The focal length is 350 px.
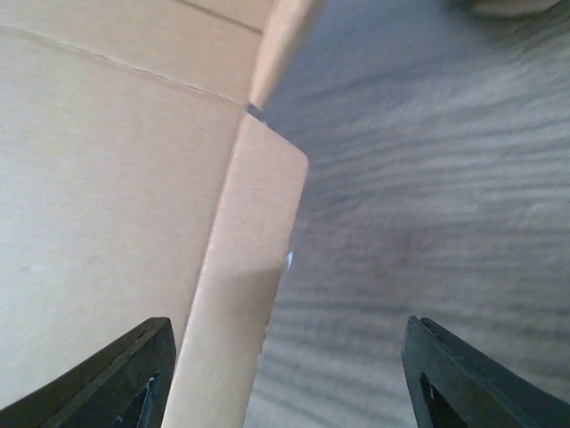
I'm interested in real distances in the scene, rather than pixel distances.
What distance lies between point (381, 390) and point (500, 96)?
0.16m

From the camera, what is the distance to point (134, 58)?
11.5 cm

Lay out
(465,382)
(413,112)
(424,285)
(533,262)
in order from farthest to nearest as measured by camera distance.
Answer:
(413,112)
(424,285)
(533,262)
(465,382)

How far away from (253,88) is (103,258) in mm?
77

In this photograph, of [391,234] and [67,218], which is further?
[391,234]

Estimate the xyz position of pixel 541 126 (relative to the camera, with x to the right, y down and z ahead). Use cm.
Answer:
(12.3, -4.2, 16.3)

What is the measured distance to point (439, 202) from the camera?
0.18 m

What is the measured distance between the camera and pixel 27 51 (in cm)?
10.7

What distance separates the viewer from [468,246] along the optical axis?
16.3cm

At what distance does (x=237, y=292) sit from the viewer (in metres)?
0.12

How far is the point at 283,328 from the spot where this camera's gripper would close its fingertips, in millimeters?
124

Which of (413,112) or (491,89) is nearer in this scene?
(491,89)

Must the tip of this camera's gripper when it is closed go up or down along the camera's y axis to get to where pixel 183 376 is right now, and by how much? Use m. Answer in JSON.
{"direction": "down", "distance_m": 0.021}

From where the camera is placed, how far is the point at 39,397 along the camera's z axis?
0.06m

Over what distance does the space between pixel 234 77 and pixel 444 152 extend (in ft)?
0.42

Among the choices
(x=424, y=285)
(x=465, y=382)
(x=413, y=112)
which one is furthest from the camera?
(x=413, y=112)

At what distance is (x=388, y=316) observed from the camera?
0.17m

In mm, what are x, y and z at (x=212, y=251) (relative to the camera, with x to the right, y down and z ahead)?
(-25, 13, 121)

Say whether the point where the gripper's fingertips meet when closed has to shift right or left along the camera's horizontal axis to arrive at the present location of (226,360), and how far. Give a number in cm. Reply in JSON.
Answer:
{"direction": "left", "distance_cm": 2.2}

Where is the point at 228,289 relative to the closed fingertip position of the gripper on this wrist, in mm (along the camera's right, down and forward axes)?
(-21, -8, 27)

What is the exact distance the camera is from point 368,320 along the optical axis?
0.18 meters

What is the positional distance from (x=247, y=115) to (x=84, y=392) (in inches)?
3.73

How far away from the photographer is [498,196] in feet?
0.54

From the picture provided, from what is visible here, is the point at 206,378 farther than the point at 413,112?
No

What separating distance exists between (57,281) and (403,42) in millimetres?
257

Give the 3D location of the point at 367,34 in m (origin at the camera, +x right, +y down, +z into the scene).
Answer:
(0.068, -0.146, 0.281)

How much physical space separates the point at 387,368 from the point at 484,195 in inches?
3.75
